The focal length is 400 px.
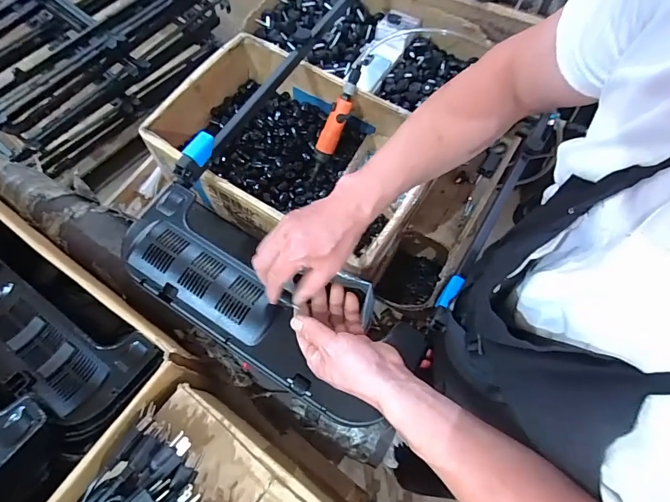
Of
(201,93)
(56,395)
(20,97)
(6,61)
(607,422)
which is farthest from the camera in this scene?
(6,61)

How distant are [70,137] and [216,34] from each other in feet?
2.698

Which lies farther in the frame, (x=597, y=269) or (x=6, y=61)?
(x=6, y=61)

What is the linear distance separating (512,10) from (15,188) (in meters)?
1.091

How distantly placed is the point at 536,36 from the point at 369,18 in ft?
2.353

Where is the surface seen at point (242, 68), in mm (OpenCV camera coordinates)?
(-222, -433, 933)

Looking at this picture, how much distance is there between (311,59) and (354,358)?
76.8cm

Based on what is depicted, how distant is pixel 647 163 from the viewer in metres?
0.281

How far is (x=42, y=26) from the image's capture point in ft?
5.809

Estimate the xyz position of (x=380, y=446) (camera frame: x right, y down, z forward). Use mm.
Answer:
(62, 275, 568)

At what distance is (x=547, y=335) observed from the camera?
354 mm

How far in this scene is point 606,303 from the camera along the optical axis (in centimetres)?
29.9

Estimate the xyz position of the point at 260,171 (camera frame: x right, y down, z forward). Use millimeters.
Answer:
(-172, -181, 895)

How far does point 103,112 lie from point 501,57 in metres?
1.652

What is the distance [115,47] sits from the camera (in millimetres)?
1403

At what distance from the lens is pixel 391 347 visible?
49.0cm

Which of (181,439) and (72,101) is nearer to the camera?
(181,439)

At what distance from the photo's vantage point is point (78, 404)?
540 mm

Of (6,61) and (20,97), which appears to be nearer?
(20,97)

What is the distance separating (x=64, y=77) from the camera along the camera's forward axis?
1482 mm

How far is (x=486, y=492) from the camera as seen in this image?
0.387 meters

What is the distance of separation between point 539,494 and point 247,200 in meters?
0.570

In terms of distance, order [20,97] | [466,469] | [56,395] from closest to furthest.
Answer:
[466,469] → [56,395] → [20,97]
